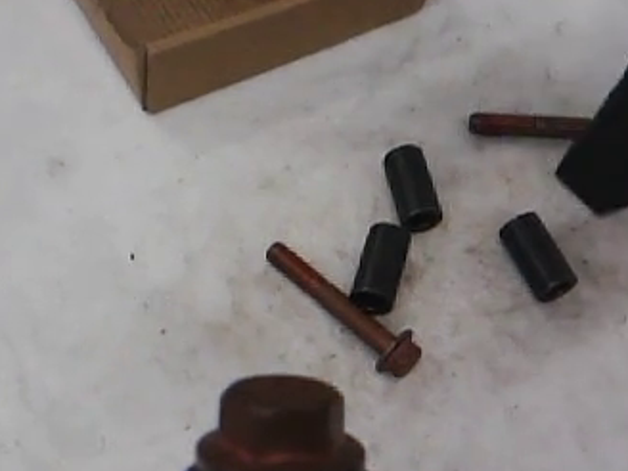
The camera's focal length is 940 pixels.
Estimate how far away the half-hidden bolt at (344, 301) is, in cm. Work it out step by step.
Real size ≈ 6.7 cm
Edge pixels: (294, 251), (412, 369)
Apparent size = √((412 − 294)² + (369 − 251)²) = 167 px
Distance = focal length × real size ÷ apparent size = 940 × 6.7 ÷ 167 = 37.7 cm
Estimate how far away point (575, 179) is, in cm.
29.4
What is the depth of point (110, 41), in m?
0.412
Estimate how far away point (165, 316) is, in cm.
36.6
